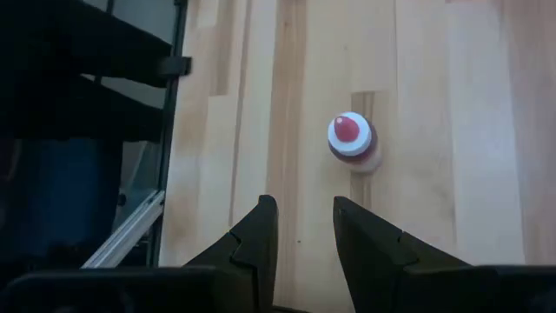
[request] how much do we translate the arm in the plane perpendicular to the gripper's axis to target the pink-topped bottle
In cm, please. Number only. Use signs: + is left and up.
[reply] [-3.6, +0.1]
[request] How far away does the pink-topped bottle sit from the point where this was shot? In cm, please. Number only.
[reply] 17.6
